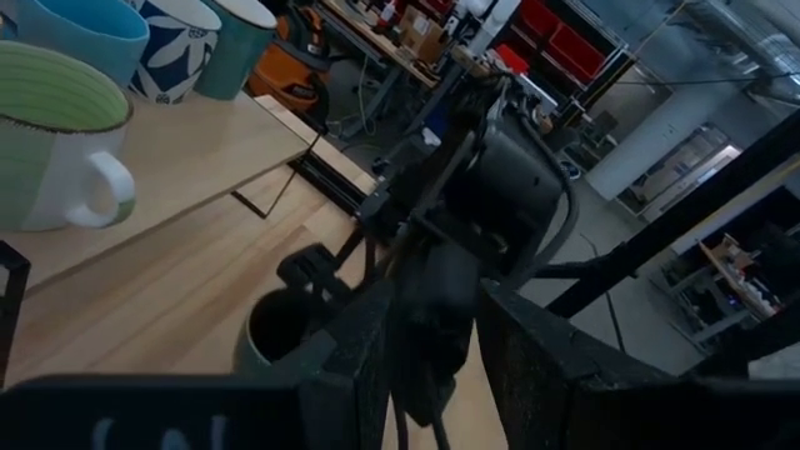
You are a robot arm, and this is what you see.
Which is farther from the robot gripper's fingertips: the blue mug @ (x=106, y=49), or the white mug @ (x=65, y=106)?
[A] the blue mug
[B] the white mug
A
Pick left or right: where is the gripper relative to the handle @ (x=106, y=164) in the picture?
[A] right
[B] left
A
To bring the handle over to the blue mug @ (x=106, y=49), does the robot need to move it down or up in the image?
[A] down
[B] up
B
